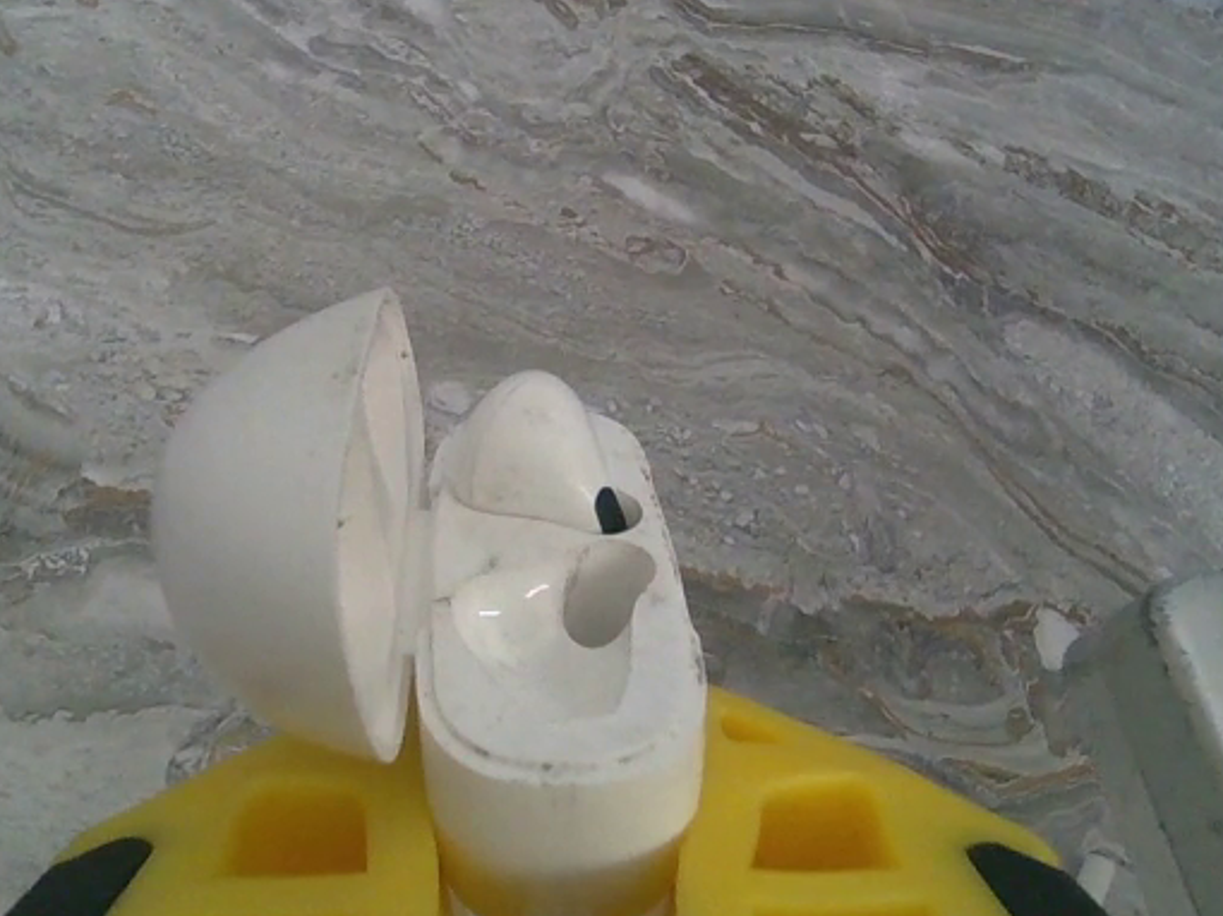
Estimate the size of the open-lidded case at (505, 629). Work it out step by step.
Actual span ≈ 4.5 cm
Endpoints: (224, 376), (696, 802)
Apparent span = √((696 - 224)² + (802 - 376)²) = 636 px
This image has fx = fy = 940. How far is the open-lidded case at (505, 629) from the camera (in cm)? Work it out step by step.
Depth = focal length × actual span / apparent span = 940 × 4.5 / 636 = 6.7 cm
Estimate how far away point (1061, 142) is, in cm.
43.4
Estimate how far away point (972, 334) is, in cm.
32.5
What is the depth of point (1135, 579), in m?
0.279
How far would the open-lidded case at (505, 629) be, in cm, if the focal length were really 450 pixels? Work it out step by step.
Depth = focal length × actual span / apparent span = 450 × 4.5 / 636 = 3.2 cm
